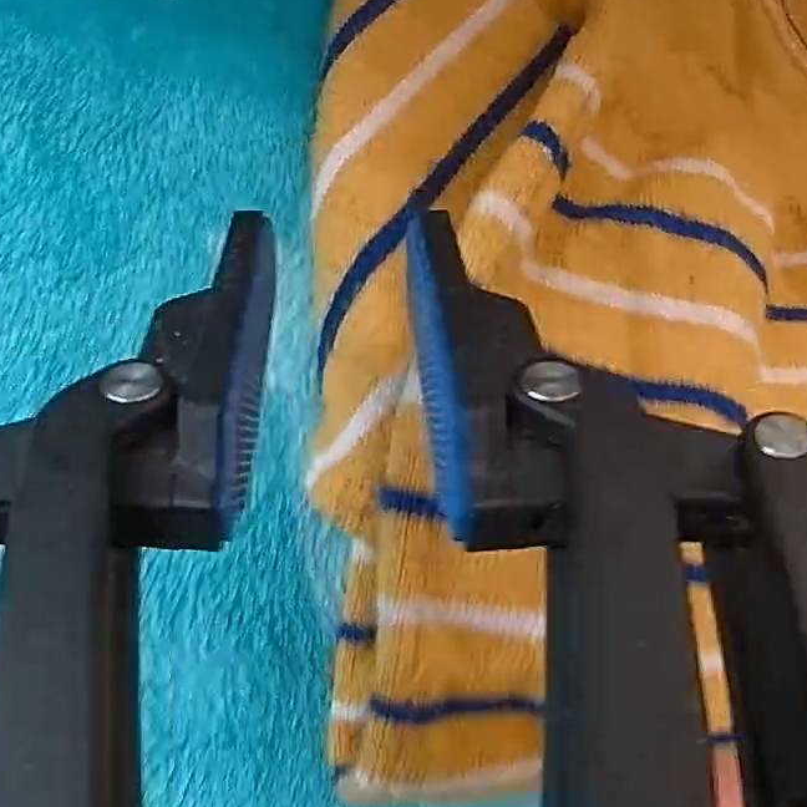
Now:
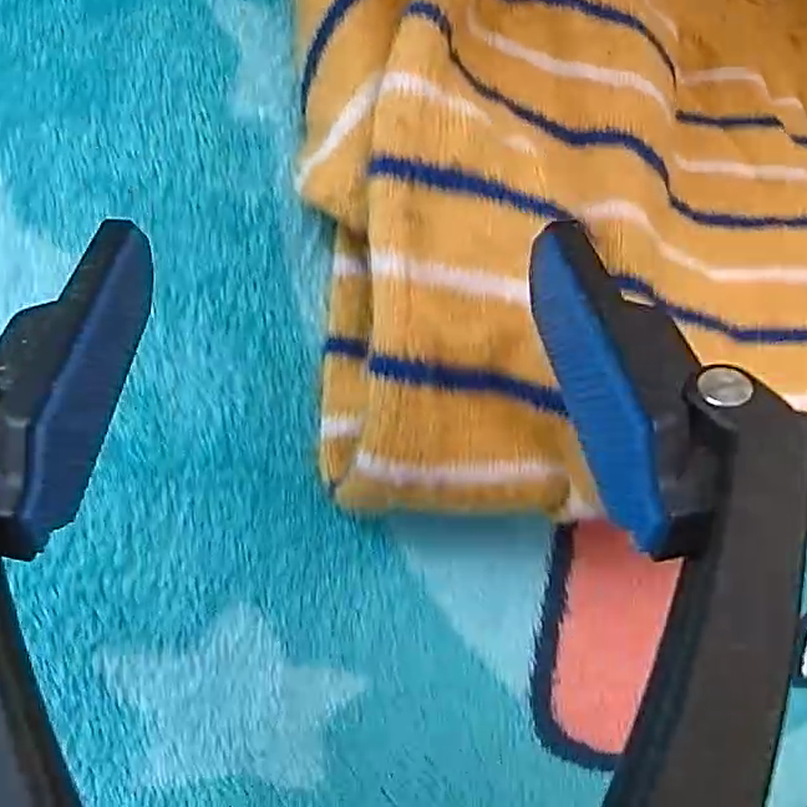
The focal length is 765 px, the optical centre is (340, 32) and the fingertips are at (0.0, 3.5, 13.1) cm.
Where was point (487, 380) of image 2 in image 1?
[504, 703]
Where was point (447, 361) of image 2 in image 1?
[460, 695]
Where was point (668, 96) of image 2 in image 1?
[757, 322]
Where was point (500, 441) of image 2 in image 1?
[514, 748]
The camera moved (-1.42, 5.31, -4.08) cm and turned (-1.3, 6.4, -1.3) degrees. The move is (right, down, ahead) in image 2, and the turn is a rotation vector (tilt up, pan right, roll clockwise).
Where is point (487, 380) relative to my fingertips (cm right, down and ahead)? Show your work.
Same point in image 1: (504, 703)
Lens distortion: too large to triangulate
Depth: about 14.8 cm
Right of the camera: about 3.1 cm
Down from the camera: about 7.4 cm
From the fingertips = (right, down, depth) - fingertips = (3.1, 7.4, 14.8) - (0.0, 3.5, 13.1) = (3.1, 3.9, 1.7) cm
Would the fingertips close on that exact spot? no
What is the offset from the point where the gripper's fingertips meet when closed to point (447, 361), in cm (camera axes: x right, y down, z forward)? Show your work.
Same point in image 1: (460, 695)
Lens distortion: too large to triangulate
Depth: about 14.6 cm
Right of the camera: about 2.2 cm
Down from the camera: about 6.8 cm
From the fingertips = (right, down, depth) - fingertips = (2.2, 6.8, 14.6) - (0.0, 3.5, 13.1) = (2.2, 3.3, 1.5) cm
Would the fingertips close on that exact spot? no
